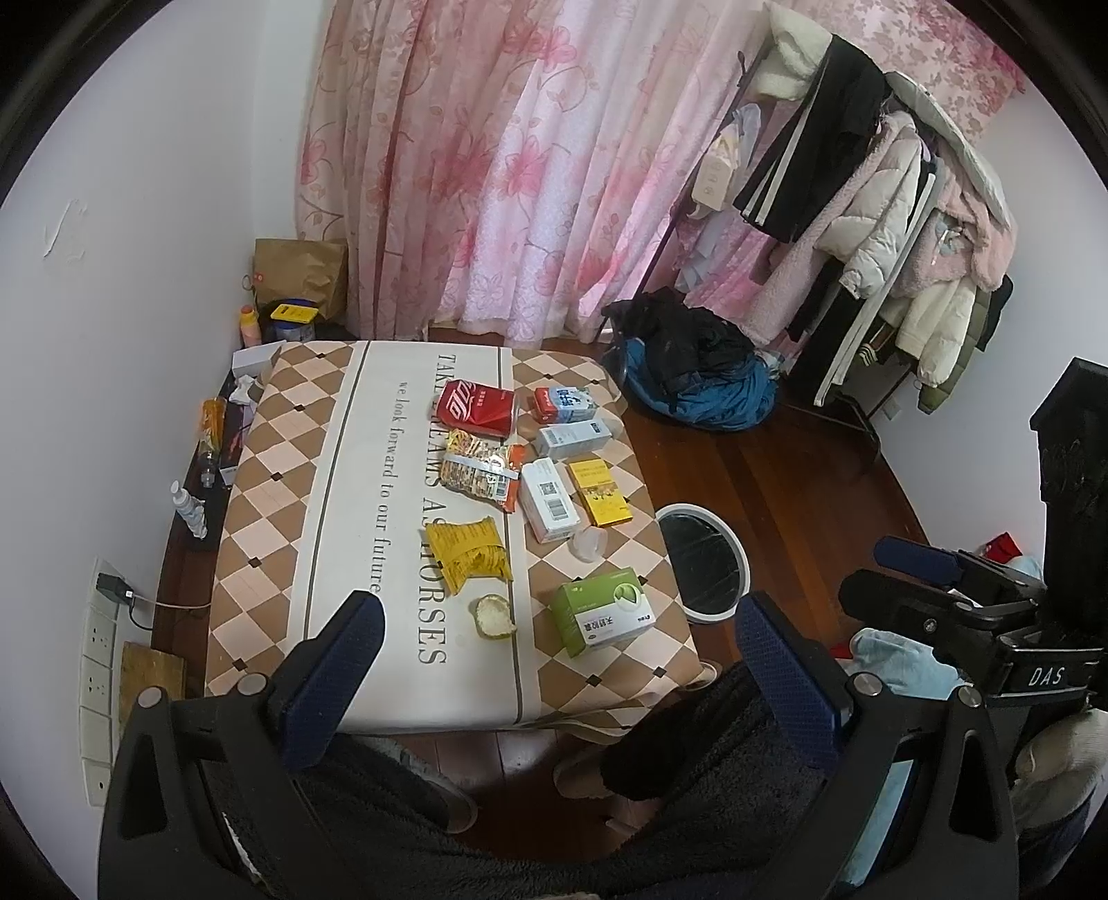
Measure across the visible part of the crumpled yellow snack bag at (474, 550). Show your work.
Real size ≈ 7.3 cm
Endpoints: (436, 560), (502, 543)
Size in the image = √((502 − 436)² + (560 − 543)²) = 68 px
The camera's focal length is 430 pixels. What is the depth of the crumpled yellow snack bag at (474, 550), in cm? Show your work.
Depth = focal length × real size / size in the image = 430 × 7.3 / 68 = 46.2 cm
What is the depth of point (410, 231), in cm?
91.1
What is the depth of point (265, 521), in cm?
40.9
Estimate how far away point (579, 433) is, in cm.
58.3
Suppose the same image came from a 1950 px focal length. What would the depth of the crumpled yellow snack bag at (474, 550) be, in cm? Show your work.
Depth = focal length × real size / size in the image = 1950 × 7.3 / 68 = 209.3 cm
